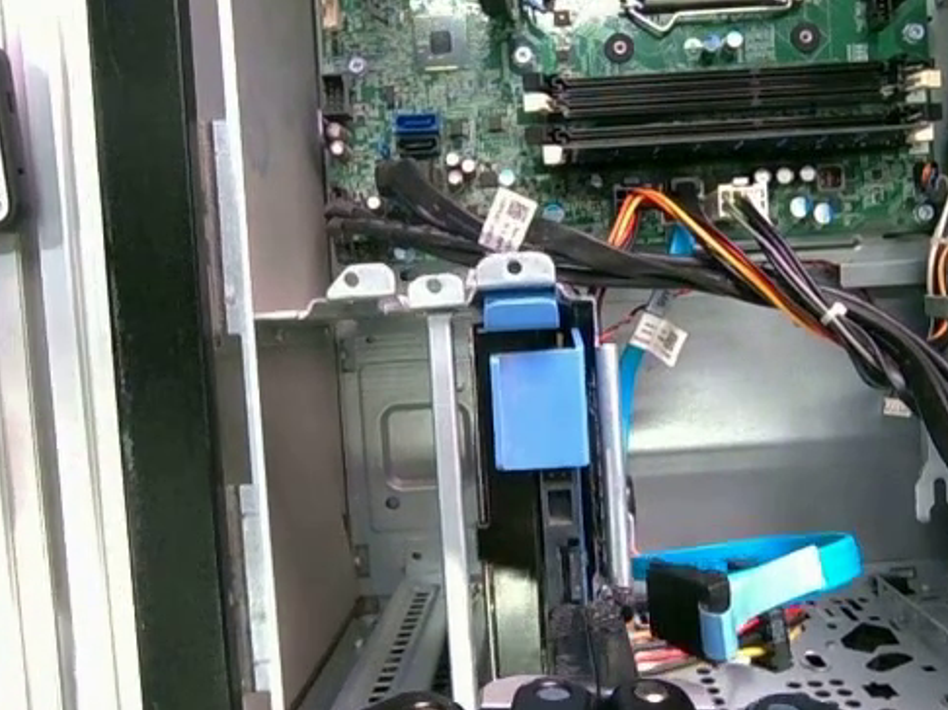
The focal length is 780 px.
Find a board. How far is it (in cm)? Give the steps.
Location: (416, 49)
Edge pixels: (322, 47), (927, 47)
Size in pixels = 927 - 322 = 605 px
Physical size ≈ 24.3 cm
Distance from the camera = focal length × physical size / size in pixels = 780 × 24.3 / 605 = 31.3 cm
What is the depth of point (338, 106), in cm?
30.2
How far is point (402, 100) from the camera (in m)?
0.309
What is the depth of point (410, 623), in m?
0.284
